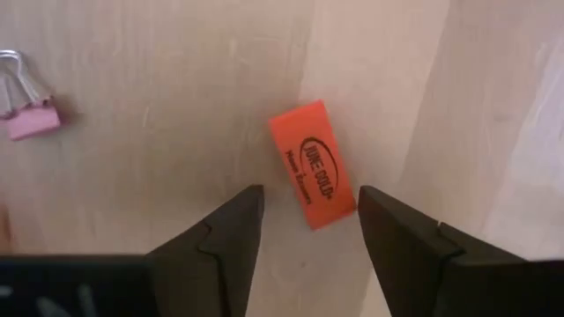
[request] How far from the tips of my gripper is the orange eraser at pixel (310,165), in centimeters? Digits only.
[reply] 1.9
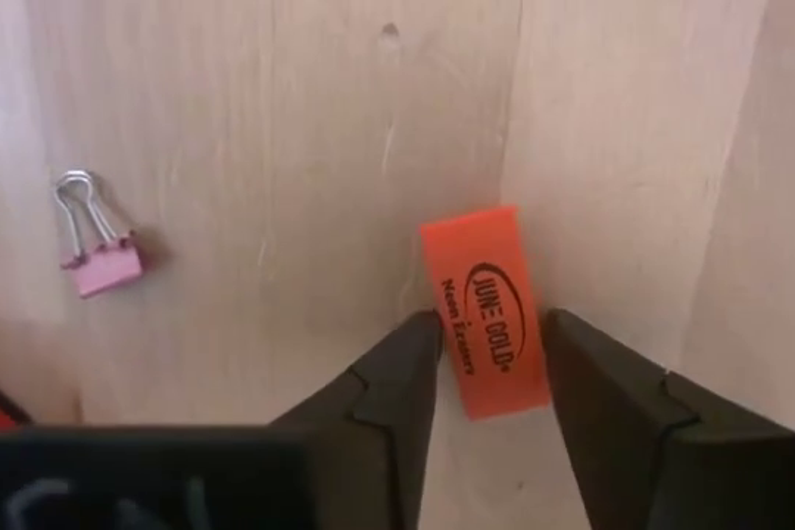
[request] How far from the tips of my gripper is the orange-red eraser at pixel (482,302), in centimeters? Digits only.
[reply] 1.8
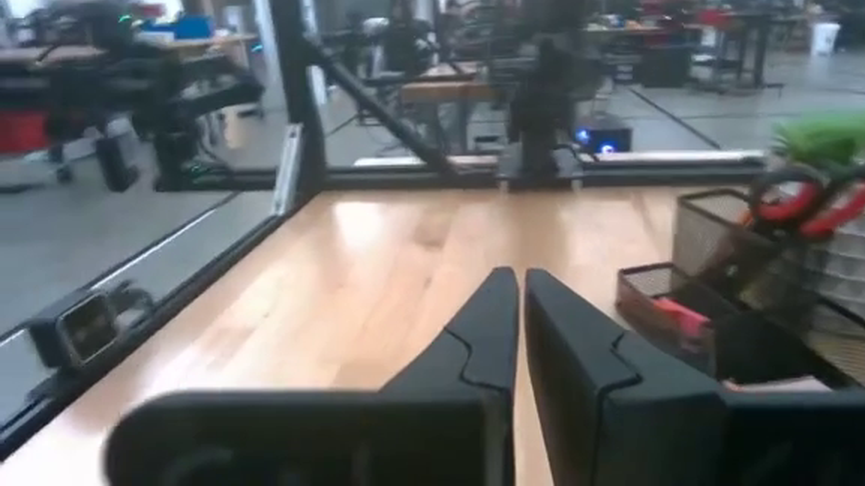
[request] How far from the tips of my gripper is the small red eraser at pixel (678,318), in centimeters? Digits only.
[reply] 30.1
